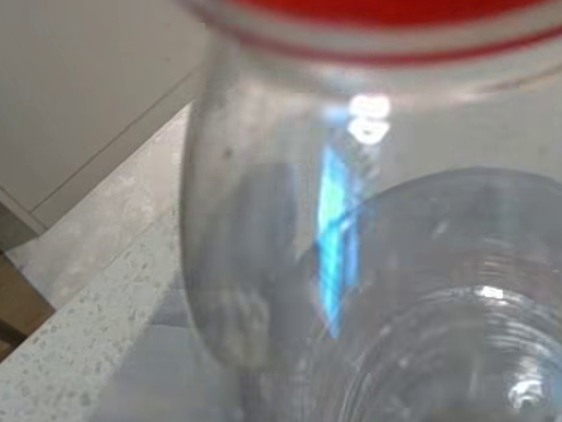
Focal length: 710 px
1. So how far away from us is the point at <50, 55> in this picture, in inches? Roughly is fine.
about 53 inches
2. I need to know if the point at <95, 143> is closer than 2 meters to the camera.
yes
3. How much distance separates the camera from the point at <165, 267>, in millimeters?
about 283 millimeters
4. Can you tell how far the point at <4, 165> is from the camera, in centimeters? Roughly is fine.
about 141 centimeters
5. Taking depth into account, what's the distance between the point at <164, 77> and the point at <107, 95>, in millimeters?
about 124 millimeters
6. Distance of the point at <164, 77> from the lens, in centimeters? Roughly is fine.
about 151 centimeters
